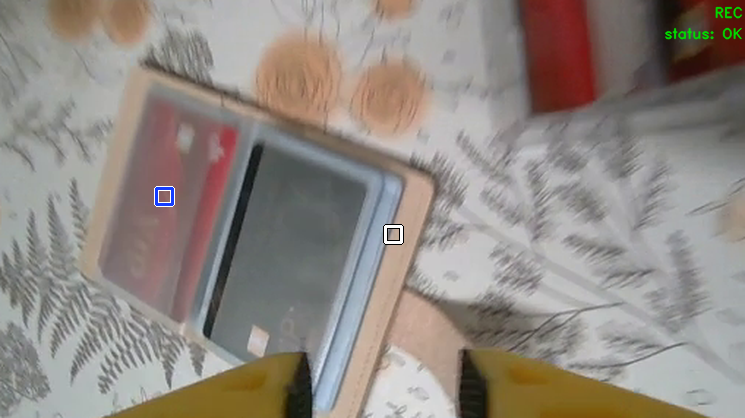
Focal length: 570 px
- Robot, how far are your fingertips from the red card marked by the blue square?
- About 18.4 cm straight-line.
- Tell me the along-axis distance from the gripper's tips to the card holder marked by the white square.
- Close to 10.8 cm.
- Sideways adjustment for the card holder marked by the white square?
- For the card holder marked by the white square: 0.4 cm to the right.
